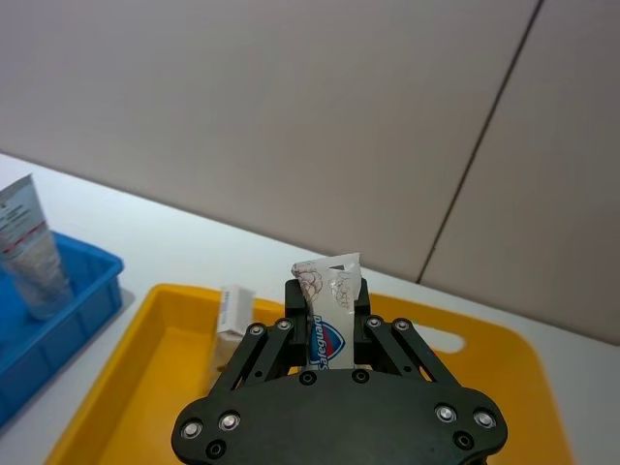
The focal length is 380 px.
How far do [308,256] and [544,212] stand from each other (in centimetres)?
33.7

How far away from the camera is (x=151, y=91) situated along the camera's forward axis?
52.4 centimetres

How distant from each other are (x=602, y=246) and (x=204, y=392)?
523 millimetres

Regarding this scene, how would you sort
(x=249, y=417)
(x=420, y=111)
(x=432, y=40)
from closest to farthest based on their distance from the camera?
1. (x=249, y=417)
2. (x=432, y=40)
3. (x=420, y=111)

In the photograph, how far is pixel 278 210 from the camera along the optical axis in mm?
601

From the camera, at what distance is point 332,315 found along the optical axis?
0.16 meters

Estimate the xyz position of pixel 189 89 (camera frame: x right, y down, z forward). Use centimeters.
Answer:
(-16.4, -19.1, 50.7)

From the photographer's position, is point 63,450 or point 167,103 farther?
point 167,103

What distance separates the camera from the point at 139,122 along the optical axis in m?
0.56

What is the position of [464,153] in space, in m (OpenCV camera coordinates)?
(0.186, -0.096, 0.462)

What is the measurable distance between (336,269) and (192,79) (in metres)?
0.43

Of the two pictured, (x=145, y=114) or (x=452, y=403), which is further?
(x=145, y=114)

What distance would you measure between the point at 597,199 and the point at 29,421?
66.1 cm

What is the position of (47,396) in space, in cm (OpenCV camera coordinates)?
(-27.1, 16.9, 38.7)

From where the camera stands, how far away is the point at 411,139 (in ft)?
1.54

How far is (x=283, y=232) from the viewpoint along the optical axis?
2.048 feet

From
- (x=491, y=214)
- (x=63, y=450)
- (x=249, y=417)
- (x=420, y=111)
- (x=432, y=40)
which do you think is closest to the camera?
(x=249, y=417)

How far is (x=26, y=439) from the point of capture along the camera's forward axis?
0.36 metres

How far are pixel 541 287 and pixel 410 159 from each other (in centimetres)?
28.7

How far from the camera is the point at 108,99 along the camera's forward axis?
54.8 centimetres

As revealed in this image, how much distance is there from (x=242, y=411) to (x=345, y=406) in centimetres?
3.0

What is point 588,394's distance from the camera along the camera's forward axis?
51.8 centimetres

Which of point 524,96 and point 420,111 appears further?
point 420,111
